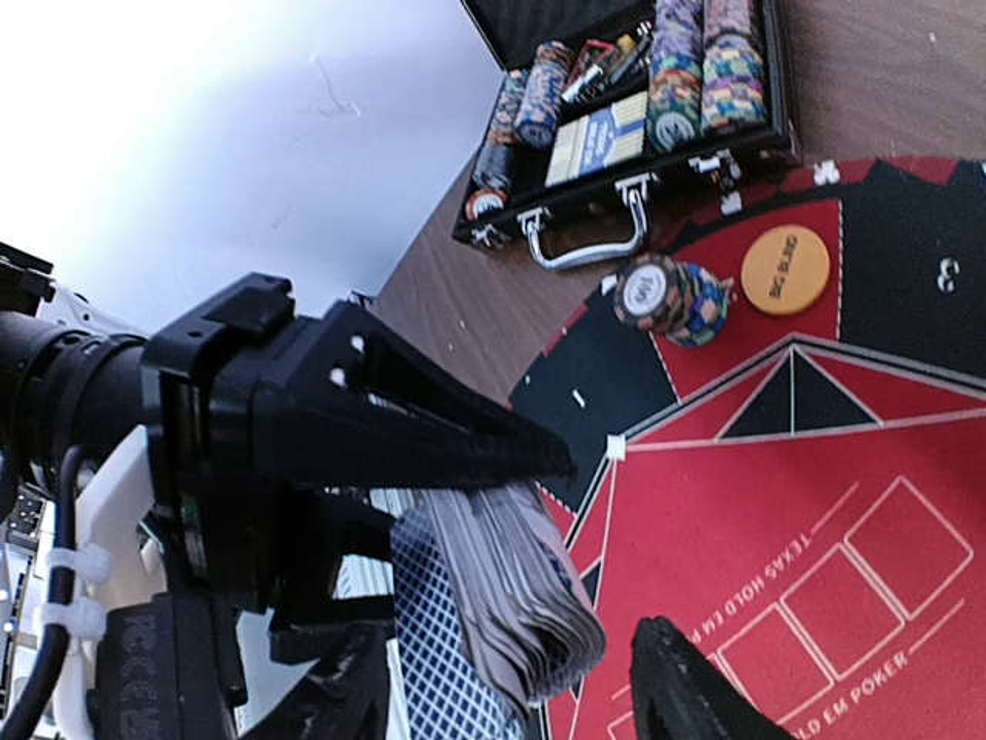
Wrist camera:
- Given the gripper's current pointing direction, how far ahead of the fingertips is the orange disc?
- 16.7 centimetres or so.
- Compute the displacement from the fingertips to the open black case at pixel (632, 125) in the end-effector frame.
- It needs 8.9 centimetres to the right, 10.9 centimetres up and 30.1 centimetres forward.
- Give the along-axis distance from the fingertip plane to the deck.
- 1.0 centimetres from the fingertips.
- Give the vertical distance between the gripper's pointing direction and the deck in the hand-mounted camera view.
- Jog 0.7 centimetres up.
- gripper to the orange disc: go left or go right?
- From what I can see, right.
- Should the gripper go up or down in the onboard camera view so it's aimed squarely at the orange disc?
- Up, in its own frame.
